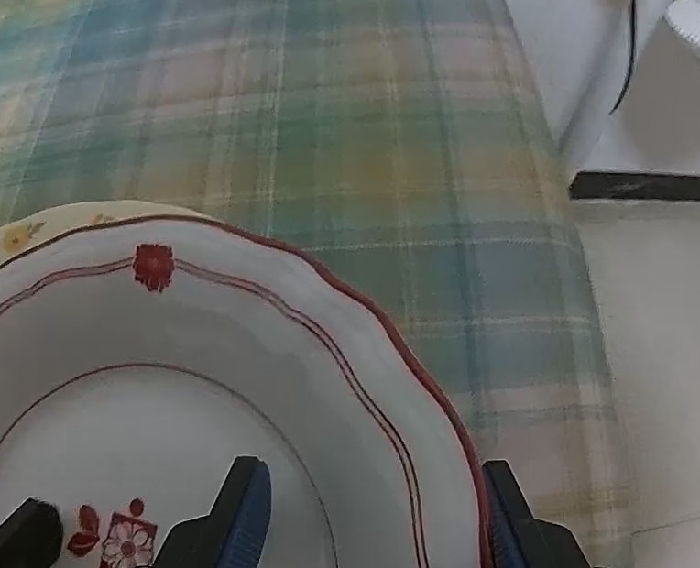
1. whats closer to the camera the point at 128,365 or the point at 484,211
point at 128,365
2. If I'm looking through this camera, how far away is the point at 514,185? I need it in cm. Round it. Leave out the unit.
21
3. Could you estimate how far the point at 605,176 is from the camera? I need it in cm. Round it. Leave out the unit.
98
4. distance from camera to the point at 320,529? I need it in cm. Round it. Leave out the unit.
12
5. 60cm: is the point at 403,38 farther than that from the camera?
no
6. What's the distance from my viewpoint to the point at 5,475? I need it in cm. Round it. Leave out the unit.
14
